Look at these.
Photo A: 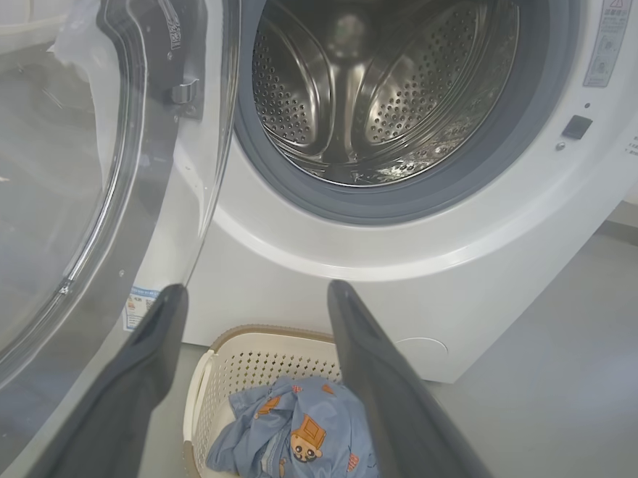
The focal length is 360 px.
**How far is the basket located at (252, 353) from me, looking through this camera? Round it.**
Approx. 19 inches

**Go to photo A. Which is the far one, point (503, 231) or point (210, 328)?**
Point (210, 328)

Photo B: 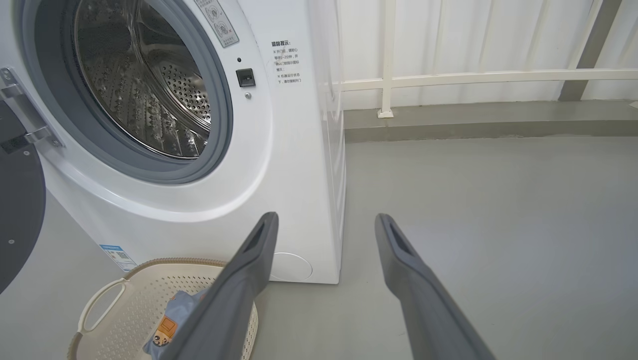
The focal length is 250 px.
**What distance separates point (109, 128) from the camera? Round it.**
Approx. 17 inches

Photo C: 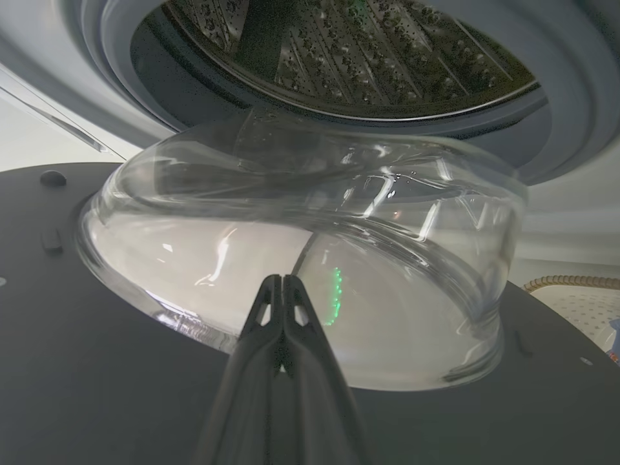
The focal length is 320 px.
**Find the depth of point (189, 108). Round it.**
Approx. 12 inches

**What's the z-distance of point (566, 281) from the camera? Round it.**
Approx. 15 inches

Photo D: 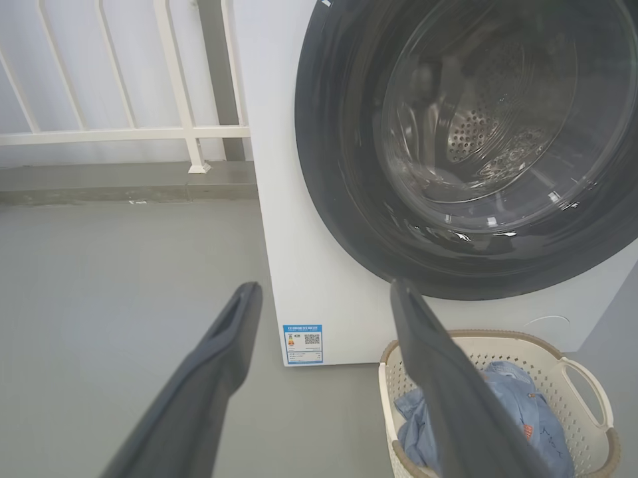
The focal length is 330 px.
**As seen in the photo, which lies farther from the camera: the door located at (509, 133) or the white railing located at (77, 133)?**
The white railing

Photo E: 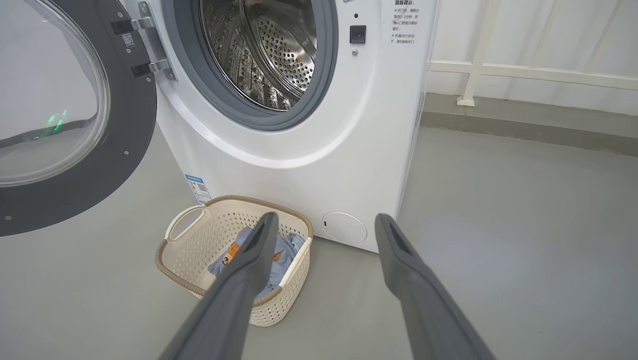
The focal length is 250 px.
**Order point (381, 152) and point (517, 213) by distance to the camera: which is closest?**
Point (381, 152)

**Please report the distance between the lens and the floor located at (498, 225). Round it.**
Approx. 24 inches

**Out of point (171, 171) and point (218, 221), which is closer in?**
Point (218, 221)

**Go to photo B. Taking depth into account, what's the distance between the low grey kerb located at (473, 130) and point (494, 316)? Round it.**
Approx. 31 inches

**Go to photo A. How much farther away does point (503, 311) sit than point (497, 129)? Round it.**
Approx. 5 inches

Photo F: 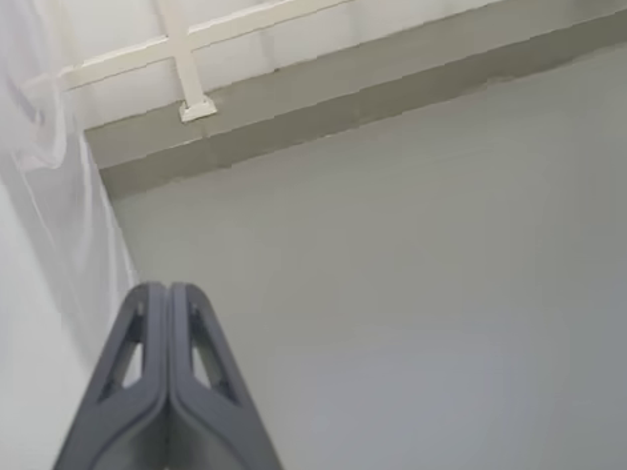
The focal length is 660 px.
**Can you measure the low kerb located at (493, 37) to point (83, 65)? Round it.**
Approx. 29 inches

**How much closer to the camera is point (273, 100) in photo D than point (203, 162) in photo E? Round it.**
10 inches

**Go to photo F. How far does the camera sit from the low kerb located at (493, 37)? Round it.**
Approx. 50 inches

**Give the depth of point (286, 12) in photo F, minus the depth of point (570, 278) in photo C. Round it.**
34 inches

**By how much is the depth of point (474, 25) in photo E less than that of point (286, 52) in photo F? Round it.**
18 inches

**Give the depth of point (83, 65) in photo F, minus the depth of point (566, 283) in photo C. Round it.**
31 inches

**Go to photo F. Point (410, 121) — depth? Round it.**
Approx. 48 inches

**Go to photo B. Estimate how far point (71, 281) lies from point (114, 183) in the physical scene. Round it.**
Approx. 17 inches

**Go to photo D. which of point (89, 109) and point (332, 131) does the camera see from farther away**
Point (89, 109)

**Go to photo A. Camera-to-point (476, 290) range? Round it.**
Approx. 20 inches

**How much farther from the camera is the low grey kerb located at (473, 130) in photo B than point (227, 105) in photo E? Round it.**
20 inches

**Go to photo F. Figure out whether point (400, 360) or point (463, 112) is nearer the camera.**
Point (400, 360)

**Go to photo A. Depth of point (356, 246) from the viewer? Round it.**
Approx. 18 inches

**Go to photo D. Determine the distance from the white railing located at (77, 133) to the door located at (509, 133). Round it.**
Approx. 48 inches

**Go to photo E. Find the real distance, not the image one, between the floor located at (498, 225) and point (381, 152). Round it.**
Approx. 18 inches

